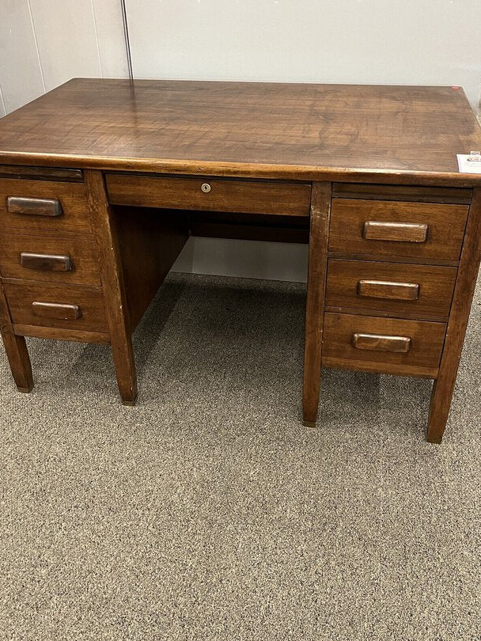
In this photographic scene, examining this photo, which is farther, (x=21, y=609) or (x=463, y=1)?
(x=463, y=1)

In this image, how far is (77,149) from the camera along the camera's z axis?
4.37 ft

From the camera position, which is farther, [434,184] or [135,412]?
[135,412]

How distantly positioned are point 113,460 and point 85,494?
11 cm

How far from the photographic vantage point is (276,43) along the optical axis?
1778mm

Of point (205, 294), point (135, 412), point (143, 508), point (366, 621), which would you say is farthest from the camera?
point (205, 294)

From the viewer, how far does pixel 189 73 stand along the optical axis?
6.15 ft

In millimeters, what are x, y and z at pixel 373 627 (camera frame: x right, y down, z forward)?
(243, 560, 1167)

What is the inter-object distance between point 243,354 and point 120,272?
0.53 metres

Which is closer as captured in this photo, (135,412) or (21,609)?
(21,609)

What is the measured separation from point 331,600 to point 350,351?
1.73ft

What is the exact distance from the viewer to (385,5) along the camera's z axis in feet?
5.49

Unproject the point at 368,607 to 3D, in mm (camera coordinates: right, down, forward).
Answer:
(240, 538, 1200)

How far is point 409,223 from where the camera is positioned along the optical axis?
1.25 m

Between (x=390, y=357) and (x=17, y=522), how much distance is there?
902 millimetres

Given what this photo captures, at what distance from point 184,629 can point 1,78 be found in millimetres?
1726

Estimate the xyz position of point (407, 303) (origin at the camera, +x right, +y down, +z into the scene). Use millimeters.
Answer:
(360, -37, 1357)

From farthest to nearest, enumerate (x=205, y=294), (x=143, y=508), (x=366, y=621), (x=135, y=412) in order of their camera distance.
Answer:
(x=205, y=294) → (x=135, y=412) → (x=143, y=508) → (x=366, y=621)

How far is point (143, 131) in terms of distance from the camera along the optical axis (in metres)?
1.41

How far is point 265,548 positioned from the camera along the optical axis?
1313 mm

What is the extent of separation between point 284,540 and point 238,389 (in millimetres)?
494

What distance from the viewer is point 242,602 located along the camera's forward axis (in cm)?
121

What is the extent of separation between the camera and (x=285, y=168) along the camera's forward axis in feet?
4.02
